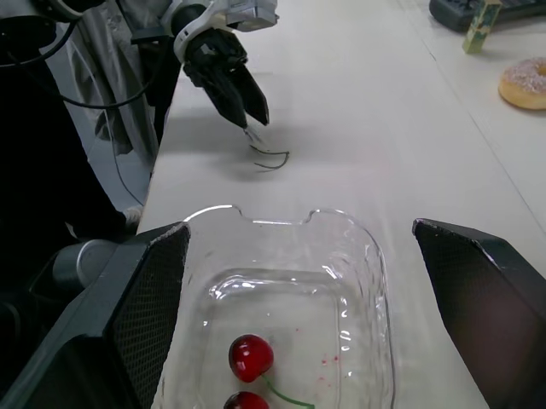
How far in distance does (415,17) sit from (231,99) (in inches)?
17.51

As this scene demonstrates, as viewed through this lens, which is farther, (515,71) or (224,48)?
(515,71)

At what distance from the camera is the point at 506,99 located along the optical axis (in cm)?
42.5

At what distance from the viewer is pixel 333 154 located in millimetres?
383

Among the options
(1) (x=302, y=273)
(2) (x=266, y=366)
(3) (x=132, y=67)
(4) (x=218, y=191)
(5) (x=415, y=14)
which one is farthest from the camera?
(3) (x=132, y=67)

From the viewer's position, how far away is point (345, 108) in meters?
0.435

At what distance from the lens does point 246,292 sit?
0.933 feet

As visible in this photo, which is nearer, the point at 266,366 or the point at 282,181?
the point at 266,366

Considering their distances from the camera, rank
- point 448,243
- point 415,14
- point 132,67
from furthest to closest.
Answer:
point 132,67 → point 415,14 → point 448,243

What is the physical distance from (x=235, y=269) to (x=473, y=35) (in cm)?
48.8

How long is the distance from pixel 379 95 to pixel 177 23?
26.7cm

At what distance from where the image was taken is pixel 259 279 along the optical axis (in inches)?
11.48

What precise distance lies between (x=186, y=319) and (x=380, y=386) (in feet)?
0.505

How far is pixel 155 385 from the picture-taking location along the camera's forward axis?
0.072 m

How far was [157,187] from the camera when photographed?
0.367 metres

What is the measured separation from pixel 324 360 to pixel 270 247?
0.107 meters

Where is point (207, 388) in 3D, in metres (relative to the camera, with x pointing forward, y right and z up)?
(0.237, -0.047, -0.131)

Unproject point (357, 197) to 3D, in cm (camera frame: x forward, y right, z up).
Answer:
(34.3, 8.6, 0.8)

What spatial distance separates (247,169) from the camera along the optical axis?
375 mm

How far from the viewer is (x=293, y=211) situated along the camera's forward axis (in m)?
0.335

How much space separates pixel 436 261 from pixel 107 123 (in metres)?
1.154

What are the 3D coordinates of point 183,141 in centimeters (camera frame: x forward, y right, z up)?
(41.1, -11.0, 7.7)

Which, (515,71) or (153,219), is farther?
(515,71)
